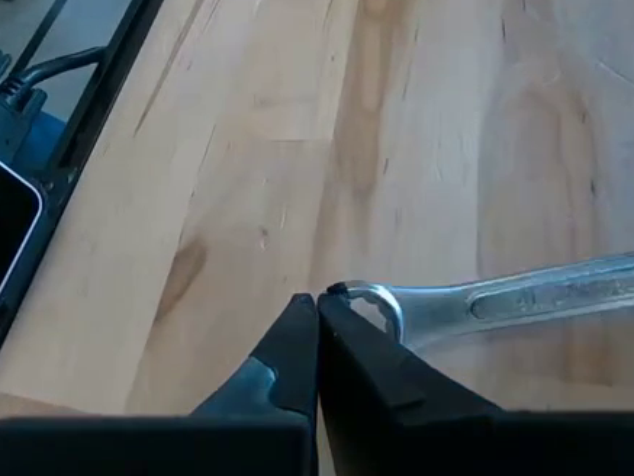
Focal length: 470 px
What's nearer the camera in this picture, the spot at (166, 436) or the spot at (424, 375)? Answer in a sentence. Of the spot at (166, 436) and the spot at (424, 375), the shallower in depth is the spot at (166, 436).
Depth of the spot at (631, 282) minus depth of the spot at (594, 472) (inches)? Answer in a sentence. Taking the spot at (594, 472) as the reference, the spot at (631, 282) is farther away by 3.4 inches.
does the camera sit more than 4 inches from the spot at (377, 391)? No
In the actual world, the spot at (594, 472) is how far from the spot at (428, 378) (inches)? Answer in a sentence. The spot at (428, 378) lies at a distance from the spot at (594, 472) of about 1.2 inches.
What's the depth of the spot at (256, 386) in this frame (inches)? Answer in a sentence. The range from the camera to the spot at (256, 386) is 2.5 inches.
